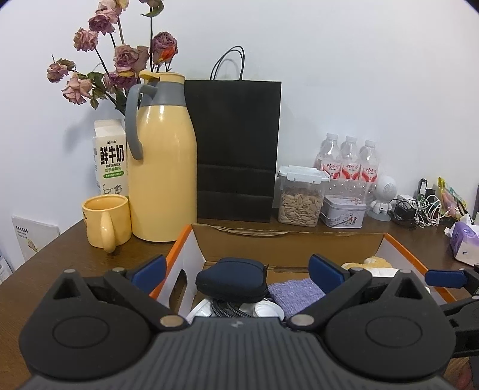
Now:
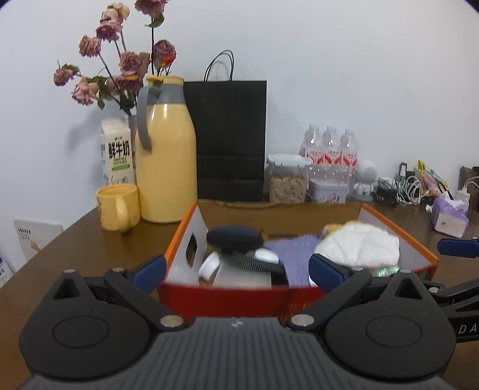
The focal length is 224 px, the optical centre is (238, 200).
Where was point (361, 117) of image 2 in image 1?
[383, 128]
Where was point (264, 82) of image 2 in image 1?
[278, 83]
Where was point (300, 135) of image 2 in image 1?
[316, 145]
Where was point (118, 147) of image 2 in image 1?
[111, 152]
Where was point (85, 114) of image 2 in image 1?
[82, 112]
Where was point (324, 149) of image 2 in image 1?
[342, 162]
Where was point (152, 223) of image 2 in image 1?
[144, 240]
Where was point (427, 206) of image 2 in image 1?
[446, 229]
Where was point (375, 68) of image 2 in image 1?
[399, 75]
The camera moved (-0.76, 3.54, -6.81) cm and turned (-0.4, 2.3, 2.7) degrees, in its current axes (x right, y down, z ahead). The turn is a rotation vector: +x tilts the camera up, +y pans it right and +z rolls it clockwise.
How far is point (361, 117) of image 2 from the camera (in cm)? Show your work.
Same point in image 1: (383, 128)
Lens distortion: too large to triangulate
Depth ≈ 64.4 cm
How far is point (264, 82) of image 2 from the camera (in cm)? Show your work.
Same point in image 1: (278, 83)
Lens distortion: too large to triangulate
Depth ≈ 50.1 cm
